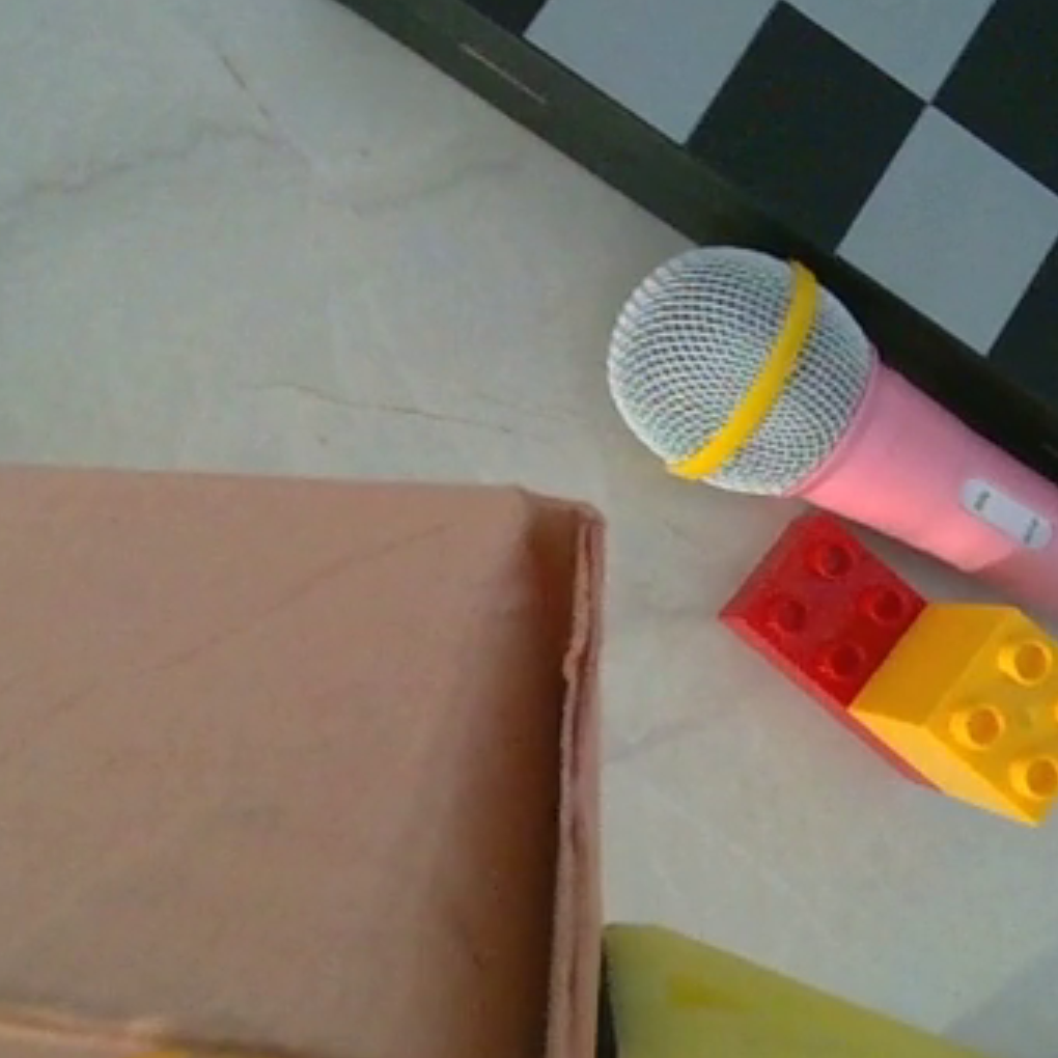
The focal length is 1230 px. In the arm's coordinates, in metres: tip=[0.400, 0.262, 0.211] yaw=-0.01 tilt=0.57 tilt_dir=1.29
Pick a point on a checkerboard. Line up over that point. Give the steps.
Checkerboard: at (1047, 60)
Spot straight below the gripper: (408, 751)
Error right in the image ~ 0.136 m
Error up in the image ~ 0.151 m
Image right, in the arm's axes = (cos(yaw), sin(yaw)) = (cos(-0.01), sin(-0.01)) = (1.000, -0.010)
Image up, in the arm's axes = (-sin(yaw), cos(yaw)) = (0.010, 1.000)
Move = error right * image right + error up * image up = 0.136 * (1.000, -0.010) + 0.151 * (0.010, 1.000) = (0.138, 0.150) m
New position = tip + move = (0.400, 0.262) + (0.138, 0.150) = (0.538, 0.412) m
Distance to move = sqrt(0.138**2 + 0.150**2) = 0.204 m
Already lined up (within 0.02 m)? 0.204 >= 0.02, so no
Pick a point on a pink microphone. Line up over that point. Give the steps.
Pink microphone: at (925, 474)
Spot straight below the gripper: (408, 751)
Error right in the image ~ 0.108 m
Error up in the image ~ 0.061 m
Image right, in the arm's axes = (cos(yaw), sin(yaw)) = (cos(-0.01), sin(-0.01)) = (1.000, -0.010)
Image up, in the arm's axes = (-sin(yaw), cos(yaw)) = (0.010, 1.000)
Move = error right * image right + error up * image up = 0.108 * (1.000, -0.010) + 0.061 * (0.010, 1.000) = (0.109, 0.060) m
New position = tip + move = (0.400, 0.262) + (0.109, 0.060) = (0.509, 0.322) m
Distance to move = sqrt(0.109**2 + 0.060**2) = 0.124 m
Already lined up (within 0.02 m)? 0.124 >= 0.02, so no
